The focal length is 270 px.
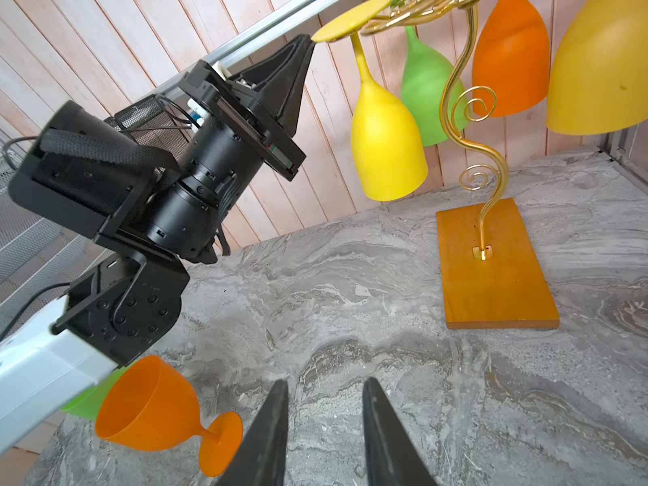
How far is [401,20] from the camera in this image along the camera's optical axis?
0.212 meters

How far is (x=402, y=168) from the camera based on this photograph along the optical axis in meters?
0.295

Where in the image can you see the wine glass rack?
(455, 105)

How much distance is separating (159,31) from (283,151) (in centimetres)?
45.9

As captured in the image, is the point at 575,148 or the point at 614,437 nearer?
the point at 614,437

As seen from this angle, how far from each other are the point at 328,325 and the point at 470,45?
39.0 centimetres

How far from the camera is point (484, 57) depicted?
0.315 m

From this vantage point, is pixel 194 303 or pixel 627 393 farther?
pixel 194 303

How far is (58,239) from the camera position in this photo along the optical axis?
0.638 meters

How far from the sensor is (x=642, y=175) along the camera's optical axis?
414mm

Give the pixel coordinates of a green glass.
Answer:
(426, 84)

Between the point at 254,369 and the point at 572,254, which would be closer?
the point at 572,254

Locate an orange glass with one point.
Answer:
(510, 62)

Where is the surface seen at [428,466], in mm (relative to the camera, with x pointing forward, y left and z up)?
(287, -110, -219)

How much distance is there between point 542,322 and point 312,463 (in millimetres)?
315

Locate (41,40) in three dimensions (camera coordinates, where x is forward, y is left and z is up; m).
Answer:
(0.509, 0.537, 0.362)

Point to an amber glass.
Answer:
[610, 67]

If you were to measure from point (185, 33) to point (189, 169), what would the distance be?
1.402 feet

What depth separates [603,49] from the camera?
21.9 cm

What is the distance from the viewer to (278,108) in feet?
0.718

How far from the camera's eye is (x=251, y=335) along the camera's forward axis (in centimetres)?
52.0
